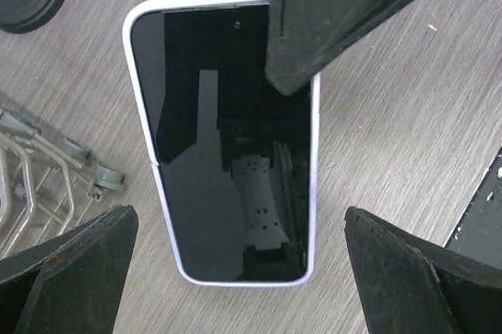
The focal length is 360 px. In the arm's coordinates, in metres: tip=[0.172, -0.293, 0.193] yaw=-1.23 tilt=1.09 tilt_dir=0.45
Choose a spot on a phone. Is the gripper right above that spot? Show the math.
Phone: pixel (232, 144)
Where the gripper would land: (252, 218)
Gap right in the image ≈ -0.004 m
Gap up in the image ≈ 0.031 m
Image right, in the arm's axes = (cos(yaw), sin(yaw)) = (cos(-1.23), sin(-1.23)) = (0.334, -0.942)
Image up, in the arm's axes = (-sin(yaw), cos(yaw)) = (0.942, 0.334)
Move = gap right · image right + gap up · image up = -0.004 · (0.334, -0.942) + 0.031 · (0.942, 0.334) = (0.028, 0.014) m
Goal = tip + move = (0.172, -0.293) + (0.028, 0.014) = (0.200, -0.279) m
Distance to move = √(0.028² + 0.014²) = 0.031 m
Lined up (within 0.02 m)? 0.031 ≥ 0.02, so no
